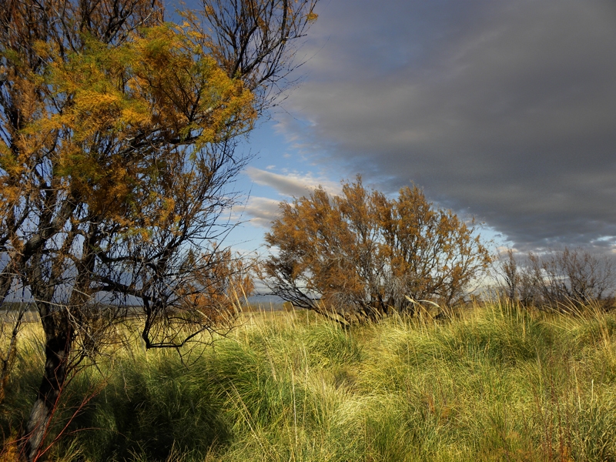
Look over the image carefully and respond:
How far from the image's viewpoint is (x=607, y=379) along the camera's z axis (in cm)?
489

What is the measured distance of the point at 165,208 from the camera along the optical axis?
11.3ft

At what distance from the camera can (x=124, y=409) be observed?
16.1 feet

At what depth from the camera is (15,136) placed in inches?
137

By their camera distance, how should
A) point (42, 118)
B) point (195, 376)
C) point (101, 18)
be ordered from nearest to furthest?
point (42, 118)
point (101, 18)
point (195, 376)

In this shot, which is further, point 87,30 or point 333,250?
point 333,250

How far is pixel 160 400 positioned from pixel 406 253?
8253 mm

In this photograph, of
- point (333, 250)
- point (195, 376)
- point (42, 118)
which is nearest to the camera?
point (42, 118)

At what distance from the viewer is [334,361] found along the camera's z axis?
662 centimetres

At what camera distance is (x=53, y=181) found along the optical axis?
3.34 metres

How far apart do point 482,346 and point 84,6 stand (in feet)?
20.0

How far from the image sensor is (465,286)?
11.9 meters

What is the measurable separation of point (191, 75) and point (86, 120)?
2.84 ft

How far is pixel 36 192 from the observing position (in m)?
3.23

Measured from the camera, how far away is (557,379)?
14.9ft

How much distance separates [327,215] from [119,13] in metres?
7.89

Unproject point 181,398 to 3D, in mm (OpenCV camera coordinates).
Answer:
(-1415, 1870, 4898)

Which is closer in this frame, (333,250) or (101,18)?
(101,18)

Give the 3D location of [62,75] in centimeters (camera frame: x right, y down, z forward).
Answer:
(-188, -119, 337)

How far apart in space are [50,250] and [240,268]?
1452 millimetres

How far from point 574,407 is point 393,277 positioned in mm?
7320

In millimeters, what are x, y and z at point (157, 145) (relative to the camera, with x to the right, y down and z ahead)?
(-1252, -707, 3646)
